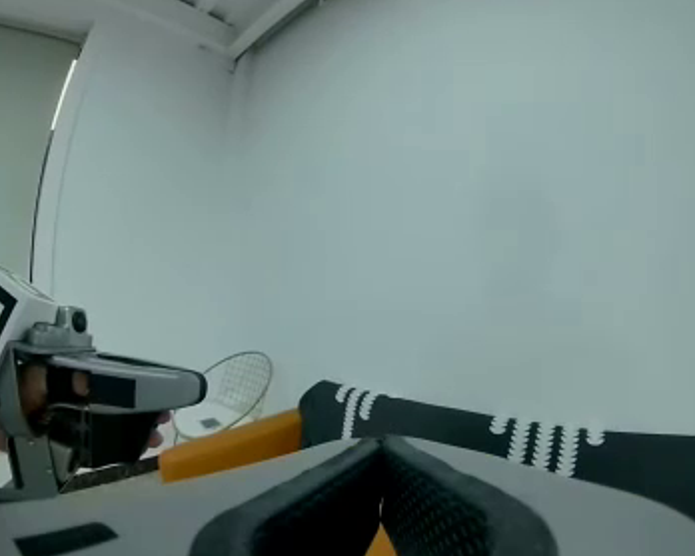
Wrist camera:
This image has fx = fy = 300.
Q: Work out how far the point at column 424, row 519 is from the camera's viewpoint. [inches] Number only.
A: 3.0
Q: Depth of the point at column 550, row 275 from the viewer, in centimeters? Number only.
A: 72.4
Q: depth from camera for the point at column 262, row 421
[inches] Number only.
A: 43.1
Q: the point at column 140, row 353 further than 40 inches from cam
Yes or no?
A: yes
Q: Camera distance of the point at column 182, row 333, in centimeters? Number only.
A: 164.2
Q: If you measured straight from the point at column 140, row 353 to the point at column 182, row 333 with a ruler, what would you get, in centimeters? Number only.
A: 25.7
